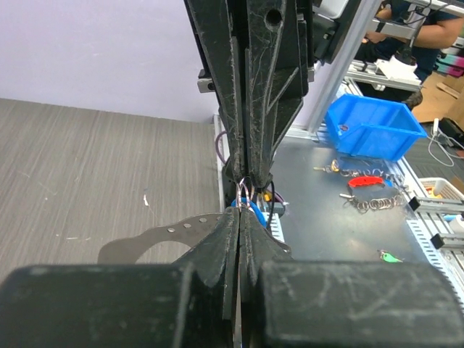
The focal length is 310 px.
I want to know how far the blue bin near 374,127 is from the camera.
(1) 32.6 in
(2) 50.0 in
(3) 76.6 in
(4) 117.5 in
1
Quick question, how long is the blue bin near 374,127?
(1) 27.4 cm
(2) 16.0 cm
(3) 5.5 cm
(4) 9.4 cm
1
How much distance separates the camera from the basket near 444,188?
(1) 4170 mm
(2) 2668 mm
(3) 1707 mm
3
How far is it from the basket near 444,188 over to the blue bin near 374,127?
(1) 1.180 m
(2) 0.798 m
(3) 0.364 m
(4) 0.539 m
1
